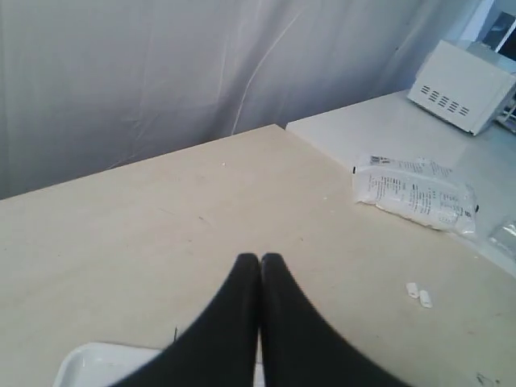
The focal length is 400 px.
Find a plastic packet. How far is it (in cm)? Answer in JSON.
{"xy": [415, 194], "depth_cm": 86.9}
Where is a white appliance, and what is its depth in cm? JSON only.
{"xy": [463, 85], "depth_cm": 142.3}
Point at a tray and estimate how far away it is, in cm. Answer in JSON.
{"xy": [89, 364], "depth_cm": 42.9}
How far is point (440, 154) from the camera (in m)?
1.26
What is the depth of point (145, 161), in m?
0.75
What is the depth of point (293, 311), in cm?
8.3
